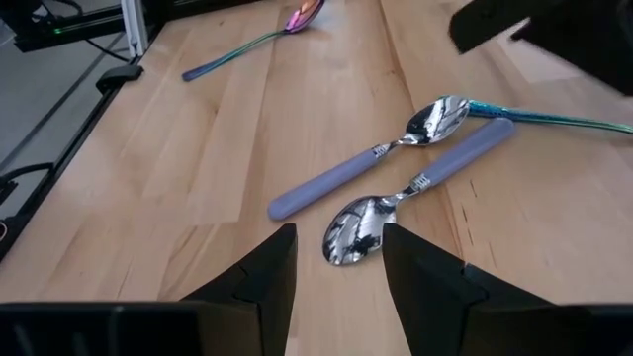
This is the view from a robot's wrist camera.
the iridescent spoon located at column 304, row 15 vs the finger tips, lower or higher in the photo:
higher
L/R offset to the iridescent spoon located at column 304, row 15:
24mm to the left
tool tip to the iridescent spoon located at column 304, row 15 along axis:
347mm
